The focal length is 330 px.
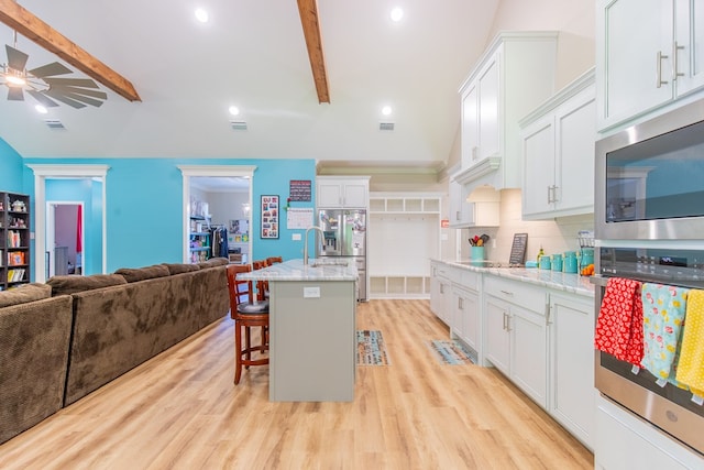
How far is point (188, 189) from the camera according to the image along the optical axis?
613 centimetres

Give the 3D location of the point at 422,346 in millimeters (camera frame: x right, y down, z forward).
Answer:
(775, 1214, 3551)

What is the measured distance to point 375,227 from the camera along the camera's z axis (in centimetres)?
647

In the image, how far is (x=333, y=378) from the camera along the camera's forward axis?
7.70ft

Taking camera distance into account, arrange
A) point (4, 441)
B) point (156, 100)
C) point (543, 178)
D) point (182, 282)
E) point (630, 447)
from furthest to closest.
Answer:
point (156, 100), point (182, 282), point (543, 178), point (4, 441), point (630, 447)

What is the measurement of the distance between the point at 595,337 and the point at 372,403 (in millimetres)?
1508

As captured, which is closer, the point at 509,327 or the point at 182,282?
the point at 509,327

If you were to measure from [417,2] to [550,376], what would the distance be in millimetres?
4423

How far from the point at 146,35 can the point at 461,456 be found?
597 cm

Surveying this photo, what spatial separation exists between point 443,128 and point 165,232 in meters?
5.41

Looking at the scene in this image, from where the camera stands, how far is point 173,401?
2338 millimetres

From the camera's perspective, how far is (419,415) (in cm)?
214

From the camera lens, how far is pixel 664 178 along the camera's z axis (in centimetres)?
112

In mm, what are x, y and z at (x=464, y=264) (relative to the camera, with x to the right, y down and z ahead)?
(1200, 316, 3459)

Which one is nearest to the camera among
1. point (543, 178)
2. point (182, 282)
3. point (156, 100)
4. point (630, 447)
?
point (630, 447)

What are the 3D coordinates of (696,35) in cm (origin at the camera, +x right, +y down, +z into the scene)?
(114, -66, 107)

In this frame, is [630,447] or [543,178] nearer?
[630,447]

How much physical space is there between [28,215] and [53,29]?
12.4ft

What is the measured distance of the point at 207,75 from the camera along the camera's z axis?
4.96 metres

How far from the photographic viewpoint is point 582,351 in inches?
66.8

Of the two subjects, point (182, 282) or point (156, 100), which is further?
point (156, 100)

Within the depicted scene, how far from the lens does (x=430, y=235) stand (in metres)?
6.43

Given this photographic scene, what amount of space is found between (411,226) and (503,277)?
12.8ft
